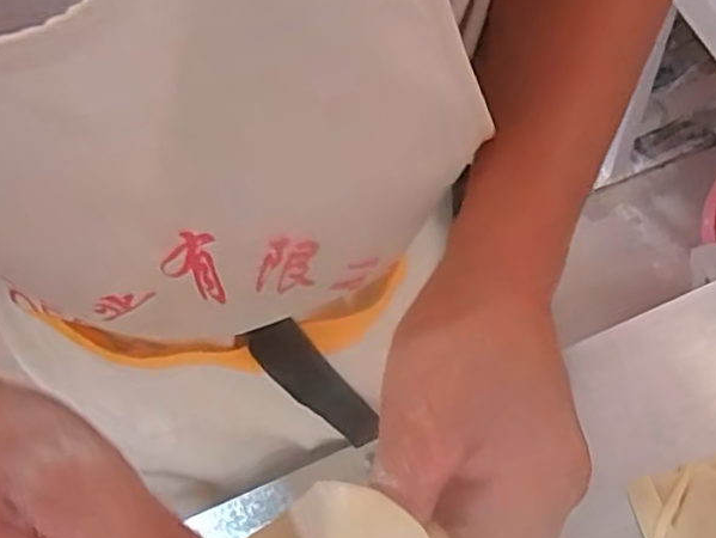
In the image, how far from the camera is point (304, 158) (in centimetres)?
27.8

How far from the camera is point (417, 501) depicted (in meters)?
0.248

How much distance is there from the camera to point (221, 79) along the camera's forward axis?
0.234 metres

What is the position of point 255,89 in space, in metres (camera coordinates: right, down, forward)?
(-0.028, -0.051, 0.242)

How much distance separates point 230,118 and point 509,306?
4.23 inches

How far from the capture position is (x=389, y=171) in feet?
0.978

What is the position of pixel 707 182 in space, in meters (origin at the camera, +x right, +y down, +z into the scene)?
(0.754, -0.188, 1.544)

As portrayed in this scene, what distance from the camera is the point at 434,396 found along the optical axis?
24.6cm

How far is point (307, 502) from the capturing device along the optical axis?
0.247m

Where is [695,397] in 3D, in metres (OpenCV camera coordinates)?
(0.290, 0.109, 0.591)

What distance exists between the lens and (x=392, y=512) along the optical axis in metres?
0.233

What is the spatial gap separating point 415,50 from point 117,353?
280 mm

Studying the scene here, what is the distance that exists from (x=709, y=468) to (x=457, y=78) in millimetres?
434

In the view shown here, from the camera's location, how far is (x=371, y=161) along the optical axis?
0.950 ft

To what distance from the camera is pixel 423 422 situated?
0.246 m
